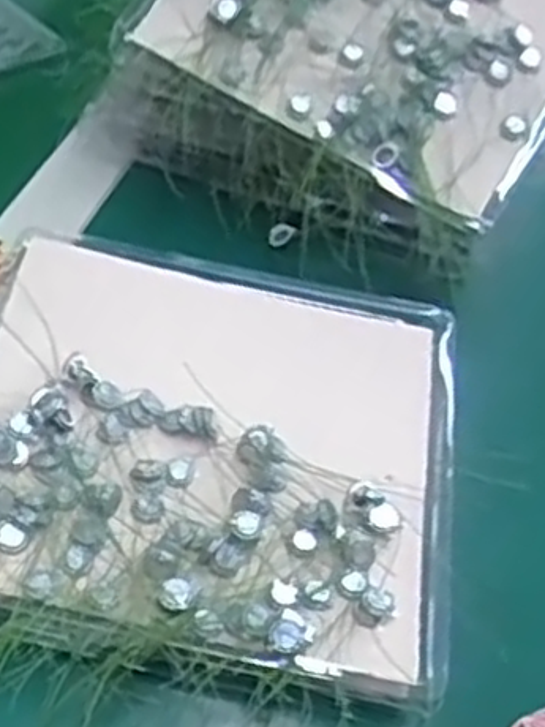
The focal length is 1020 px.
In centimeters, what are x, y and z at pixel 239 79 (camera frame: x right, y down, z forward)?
(-1.9, -13.5, 53.5)

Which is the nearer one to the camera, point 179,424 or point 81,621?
point 81,621

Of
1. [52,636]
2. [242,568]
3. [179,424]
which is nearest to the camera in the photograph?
[52,636]

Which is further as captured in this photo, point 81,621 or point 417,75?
point 417,75

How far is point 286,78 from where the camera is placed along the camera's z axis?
1.777ft

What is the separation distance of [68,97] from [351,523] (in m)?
0.302

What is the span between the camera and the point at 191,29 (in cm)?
55.6

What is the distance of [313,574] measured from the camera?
38.3cm

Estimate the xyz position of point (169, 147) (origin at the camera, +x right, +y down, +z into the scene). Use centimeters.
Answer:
(-5.7, -11.3, 57.9)

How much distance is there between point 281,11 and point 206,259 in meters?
0.144

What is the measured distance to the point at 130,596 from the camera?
358 millimetres

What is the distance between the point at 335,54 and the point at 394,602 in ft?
0.969

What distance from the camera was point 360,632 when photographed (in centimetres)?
36.9

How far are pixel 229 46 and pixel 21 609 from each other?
320 mm

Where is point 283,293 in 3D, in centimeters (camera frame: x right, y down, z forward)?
(0.4, -3.1, 50.2)

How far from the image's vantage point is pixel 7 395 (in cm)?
41.3

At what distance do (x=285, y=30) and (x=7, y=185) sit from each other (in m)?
0.172

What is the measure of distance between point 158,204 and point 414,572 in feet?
0.780

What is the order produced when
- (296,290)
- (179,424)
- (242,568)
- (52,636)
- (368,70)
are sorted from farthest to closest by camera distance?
(368,70)
(296,290)
(179,424)
(242,568)
(52,636)

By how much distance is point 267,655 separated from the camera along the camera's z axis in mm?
354

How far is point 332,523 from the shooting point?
1.313 feet

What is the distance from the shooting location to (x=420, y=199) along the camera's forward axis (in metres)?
0.528

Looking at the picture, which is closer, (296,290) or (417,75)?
(296,290)
